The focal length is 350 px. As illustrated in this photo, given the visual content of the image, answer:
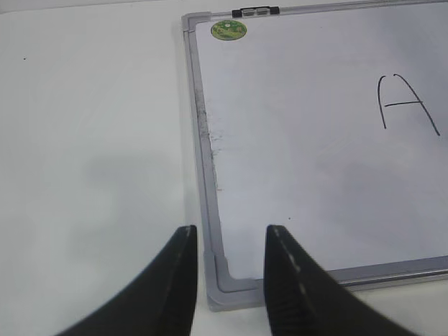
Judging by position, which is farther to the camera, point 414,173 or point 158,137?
point 158,137

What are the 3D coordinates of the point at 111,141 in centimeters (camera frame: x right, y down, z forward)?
(-12.9, -3.1, 40.5)

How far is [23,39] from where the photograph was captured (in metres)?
0.529

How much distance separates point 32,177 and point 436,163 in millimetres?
424

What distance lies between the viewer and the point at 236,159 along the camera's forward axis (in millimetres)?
379

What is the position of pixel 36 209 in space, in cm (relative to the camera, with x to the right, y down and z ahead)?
(-18.5, 4.1, 35.3)

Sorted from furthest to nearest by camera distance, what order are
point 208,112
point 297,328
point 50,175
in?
point 208,112 → point 50,175 → point 297,328

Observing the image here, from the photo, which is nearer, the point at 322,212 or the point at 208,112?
the point at 322,212

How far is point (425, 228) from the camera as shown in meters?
0.328

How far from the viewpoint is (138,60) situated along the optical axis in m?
0.495

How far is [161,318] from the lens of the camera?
0.225 ft

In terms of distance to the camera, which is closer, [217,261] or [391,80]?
[217,261]

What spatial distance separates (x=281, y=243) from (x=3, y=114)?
0.446 meters

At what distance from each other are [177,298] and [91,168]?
1.076ft

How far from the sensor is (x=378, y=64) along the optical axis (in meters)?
0.468

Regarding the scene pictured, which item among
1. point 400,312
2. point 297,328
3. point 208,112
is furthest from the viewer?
point 208,112

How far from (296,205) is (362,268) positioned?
0.079 metres

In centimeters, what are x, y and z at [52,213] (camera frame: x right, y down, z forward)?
(-16.8, 4.5, 34.9)

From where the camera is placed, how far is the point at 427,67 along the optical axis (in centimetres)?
46.4

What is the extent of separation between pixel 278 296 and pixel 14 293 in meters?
0.291

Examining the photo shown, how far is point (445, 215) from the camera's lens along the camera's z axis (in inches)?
13.21

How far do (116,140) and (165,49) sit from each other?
17.8 centimetres

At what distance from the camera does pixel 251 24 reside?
1.743ft
